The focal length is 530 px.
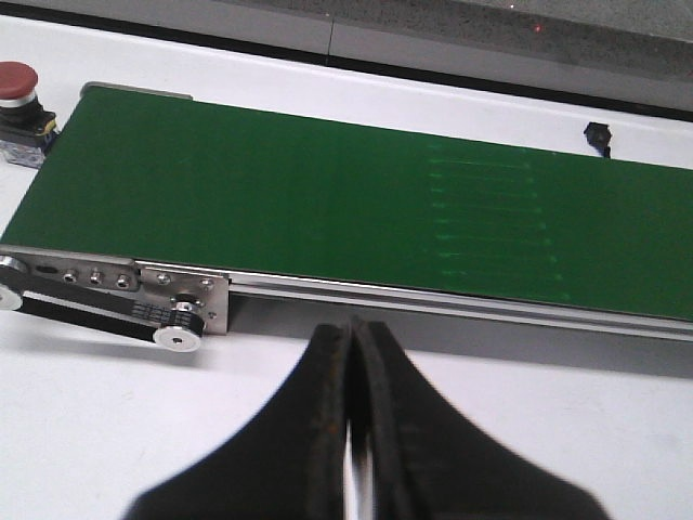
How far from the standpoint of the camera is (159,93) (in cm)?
39.9

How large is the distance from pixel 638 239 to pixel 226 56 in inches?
16.72

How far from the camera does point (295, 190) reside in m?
0.359

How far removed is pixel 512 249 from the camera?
0.352m

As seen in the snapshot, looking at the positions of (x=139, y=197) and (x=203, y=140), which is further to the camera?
(x=203, y=140)

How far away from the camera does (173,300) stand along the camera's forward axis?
1.058 ft

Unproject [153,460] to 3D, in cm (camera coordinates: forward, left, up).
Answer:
(30.3, 11.0, -12.7)

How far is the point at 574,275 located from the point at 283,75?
1.176ft

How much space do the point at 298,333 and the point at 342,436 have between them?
29.4 cm

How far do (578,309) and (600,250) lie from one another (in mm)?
55

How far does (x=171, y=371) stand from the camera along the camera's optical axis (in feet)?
1.108

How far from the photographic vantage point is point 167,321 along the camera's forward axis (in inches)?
12.09

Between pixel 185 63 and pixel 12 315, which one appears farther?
pixel 185 63

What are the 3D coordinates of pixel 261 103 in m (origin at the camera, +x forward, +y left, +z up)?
(0.522, 0.084, 0.130)

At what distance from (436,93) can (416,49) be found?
5.2 centimetres

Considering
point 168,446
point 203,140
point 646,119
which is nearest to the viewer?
point 168,446

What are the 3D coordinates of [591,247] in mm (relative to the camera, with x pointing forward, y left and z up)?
(364, -166, -8)

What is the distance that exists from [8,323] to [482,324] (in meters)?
0.323

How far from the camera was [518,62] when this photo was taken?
572 mm

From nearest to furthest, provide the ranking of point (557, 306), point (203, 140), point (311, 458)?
point (311, 458)
point (557, 306)
point (203, 140)

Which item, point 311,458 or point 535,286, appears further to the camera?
point 535,286

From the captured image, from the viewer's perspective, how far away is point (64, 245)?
303 millimetres

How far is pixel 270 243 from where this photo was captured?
327 mm
